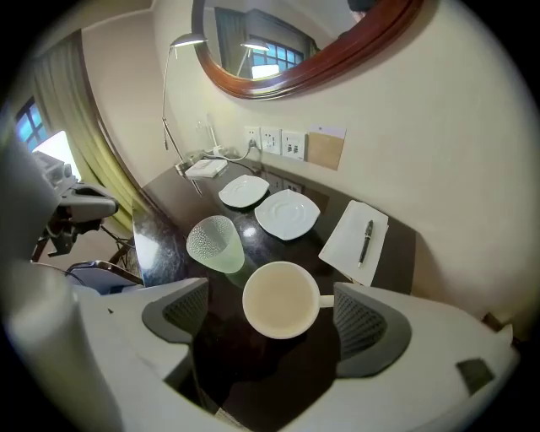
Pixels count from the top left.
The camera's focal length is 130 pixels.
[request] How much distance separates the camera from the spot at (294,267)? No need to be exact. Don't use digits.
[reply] one hundred forty millimetres
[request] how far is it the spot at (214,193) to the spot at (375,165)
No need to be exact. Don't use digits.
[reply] four hundred seventy-three millimetres
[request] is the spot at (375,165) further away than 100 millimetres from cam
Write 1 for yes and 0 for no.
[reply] 1
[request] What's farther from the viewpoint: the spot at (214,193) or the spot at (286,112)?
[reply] the spot at (214,193)
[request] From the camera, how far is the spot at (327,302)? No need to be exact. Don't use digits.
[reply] one hundred nineteen millimetres
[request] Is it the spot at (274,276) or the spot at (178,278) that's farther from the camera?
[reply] the spot at (178,278)
